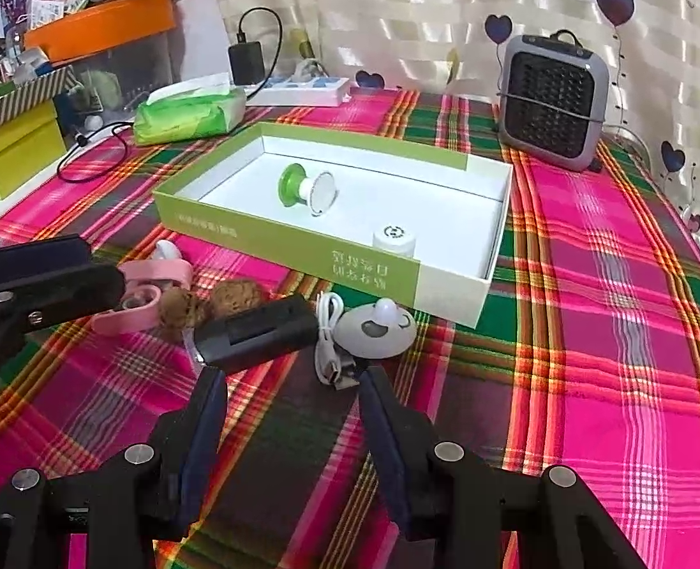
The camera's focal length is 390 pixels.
Q1. What distance is there between the green tissue pack at (190, 113) and the spot at (569, 455)?
A1. 488 mm

Q2. depth from camera for the grey heater at (554, 110)
A2. 333 mm

Q3. In terms of distance from the camera, does the spot at (61, 422) exceed the green spool at (305, 187)?
A3. No

Q4. Which is nearest the camera out of the green tissue pack at (190, 113) and the pink clip at (145, 292)?
A4. The pink clip

